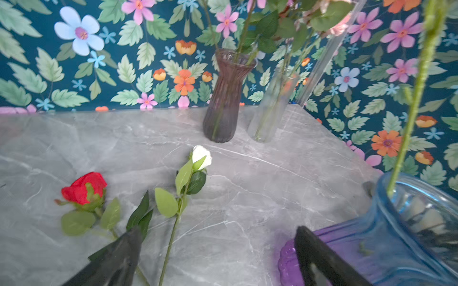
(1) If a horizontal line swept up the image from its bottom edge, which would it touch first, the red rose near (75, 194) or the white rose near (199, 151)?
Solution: the red rose
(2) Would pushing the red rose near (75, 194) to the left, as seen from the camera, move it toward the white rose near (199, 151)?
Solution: no
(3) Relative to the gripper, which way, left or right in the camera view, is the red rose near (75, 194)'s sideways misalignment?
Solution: left
